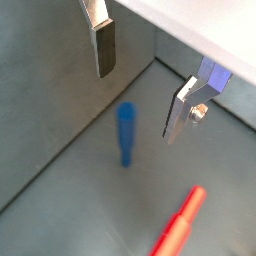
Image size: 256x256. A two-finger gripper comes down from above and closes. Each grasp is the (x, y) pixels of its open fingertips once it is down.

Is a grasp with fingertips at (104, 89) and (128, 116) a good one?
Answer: No

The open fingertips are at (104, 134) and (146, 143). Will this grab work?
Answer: Yes

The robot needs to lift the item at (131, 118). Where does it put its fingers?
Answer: [[109, 131], [142, 131]]

